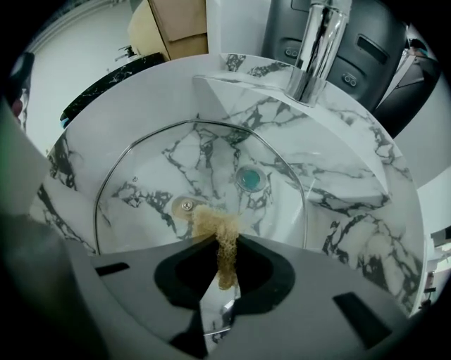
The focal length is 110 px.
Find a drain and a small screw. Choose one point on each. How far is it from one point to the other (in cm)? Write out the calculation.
Drain: at (251, 179), depth ≈ 19.8 cm
Small screw: at (187, 205), depth ≈ 13.5 cm
Gap across the image ≈ 10.5 cm
Depth gap = 19.8 − 13.5 = 6.3 cm
Straight-line distance = √(gap across the image² + depth gap²) = √(10.5² + 6.3²) = 12.2 cm
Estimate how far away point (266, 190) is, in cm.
18.7
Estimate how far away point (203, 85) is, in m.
0.16
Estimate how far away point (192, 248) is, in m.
0.07
